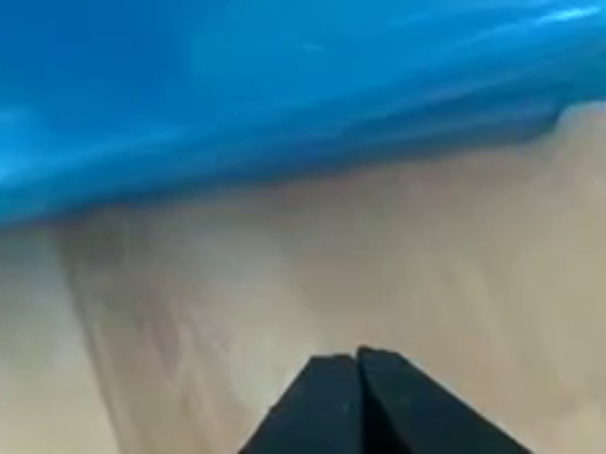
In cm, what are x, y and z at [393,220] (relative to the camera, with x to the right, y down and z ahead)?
(2.0, -0.2, 19.7)

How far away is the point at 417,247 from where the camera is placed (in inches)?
7.65

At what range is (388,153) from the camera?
19.6 cm

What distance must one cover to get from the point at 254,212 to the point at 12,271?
2.17 inches

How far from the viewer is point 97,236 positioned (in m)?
0.192

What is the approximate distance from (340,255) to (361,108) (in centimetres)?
4.0

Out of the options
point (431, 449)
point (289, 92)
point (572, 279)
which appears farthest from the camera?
point (572, 279)

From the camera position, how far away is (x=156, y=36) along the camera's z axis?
16.8 centimetres

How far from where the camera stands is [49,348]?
0.585ft

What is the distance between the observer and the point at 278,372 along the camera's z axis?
179 millimetres

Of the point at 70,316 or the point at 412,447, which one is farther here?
the point at 70,316

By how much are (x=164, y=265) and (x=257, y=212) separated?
0.024 m

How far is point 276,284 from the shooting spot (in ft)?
0.618

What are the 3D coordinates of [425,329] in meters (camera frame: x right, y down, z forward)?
(0.026, 0.022, 0.185)

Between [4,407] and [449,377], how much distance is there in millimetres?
91

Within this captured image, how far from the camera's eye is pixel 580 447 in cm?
17.5

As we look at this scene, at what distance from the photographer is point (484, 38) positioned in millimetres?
171

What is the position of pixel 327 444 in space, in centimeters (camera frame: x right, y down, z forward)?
(0.2, 2.0, 7.8)

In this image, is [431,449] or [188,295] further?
[188,295]

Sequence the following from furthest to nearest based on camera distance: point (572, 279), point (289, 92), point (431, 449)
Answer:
point (572, 279), point (289, 92), point (431, 449)

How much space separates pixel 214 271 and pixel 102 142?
4.5cm

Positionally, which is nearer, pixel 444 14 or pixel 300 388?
pixel 300 388

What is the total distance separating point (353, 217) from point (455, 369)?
0.041 m
